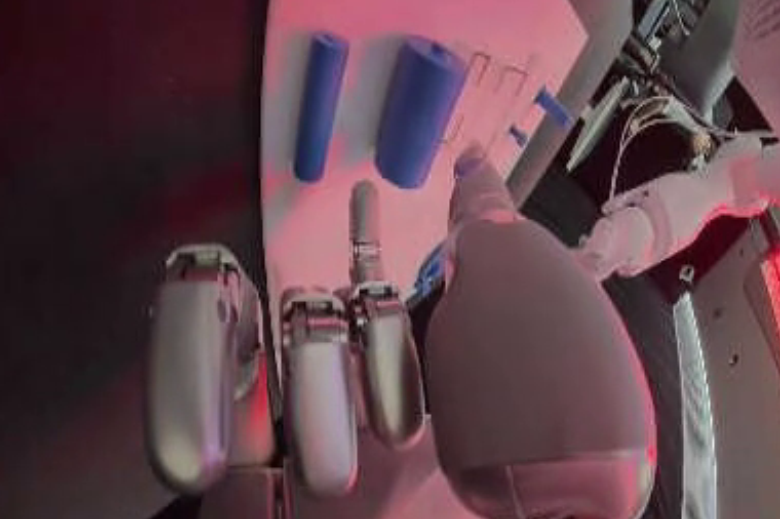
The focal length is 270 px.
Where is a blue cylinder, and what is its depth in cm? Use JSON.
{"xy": [425, 85], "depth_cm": 11.4}
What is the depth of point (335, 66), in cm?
8.5
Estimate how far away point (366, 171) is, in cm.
16.3
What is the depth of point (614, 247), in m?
0.36
